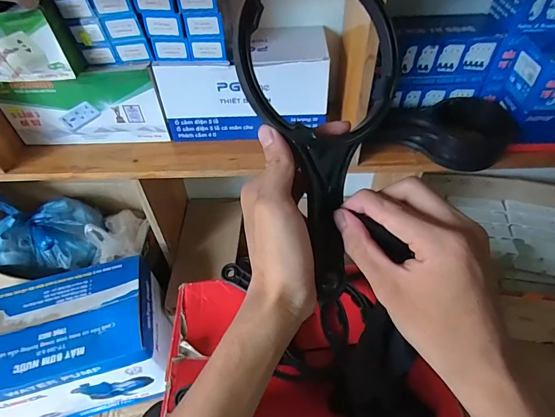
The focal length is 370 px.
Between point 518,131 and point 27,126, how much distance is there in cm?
85.7

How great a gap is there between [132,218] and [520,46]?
2.873 ft

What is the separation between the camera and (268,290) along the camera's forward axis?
0.245 metres

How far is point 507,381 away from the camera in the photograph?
0.217 meters

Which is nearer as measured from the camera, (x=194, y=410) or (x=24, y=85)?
(x=194, y=410)

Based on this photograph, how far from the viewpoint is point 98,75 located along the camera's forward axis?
1.976 ft

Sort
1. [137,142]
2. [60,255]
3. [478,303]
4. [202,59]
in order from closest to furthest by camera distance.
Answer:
[478,303] → [202,59] → [137,142] → [60,255]

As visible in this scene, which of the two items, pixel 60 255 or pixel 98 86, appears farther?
pixel 60 255

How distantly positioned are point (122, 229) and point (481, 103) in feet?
2.691

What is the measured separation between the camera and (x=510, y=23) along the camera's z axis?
58.9 centimetres

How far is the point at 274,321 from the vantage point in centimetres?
24.2

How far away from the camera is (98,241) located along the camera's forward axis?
0.848m

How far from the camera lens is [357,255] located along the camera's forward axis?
0.254m

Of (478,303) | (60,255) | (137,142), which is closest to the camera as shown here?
(478,303)

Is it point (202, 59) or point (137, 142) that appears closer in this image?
point (202, 59)

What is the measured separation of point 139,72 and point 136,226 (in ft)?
1.456

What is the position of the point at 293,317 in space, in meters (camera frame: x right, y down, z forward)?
(0.011, 0.075, 0.254)

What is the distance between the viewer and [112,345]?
64.9 centimetres

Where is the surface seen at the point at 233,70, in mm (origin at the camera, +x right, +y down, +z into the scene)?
(-70, -221, 596)

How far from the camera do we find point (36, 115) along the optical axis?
2.159ft

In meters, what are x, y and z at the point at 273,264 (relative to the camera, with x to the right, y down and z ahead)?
(-0.003, 0.036, 0.242)

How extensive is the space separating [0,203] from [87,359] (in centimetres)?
47.4

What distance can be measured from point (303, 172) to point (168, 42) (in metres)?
0.425
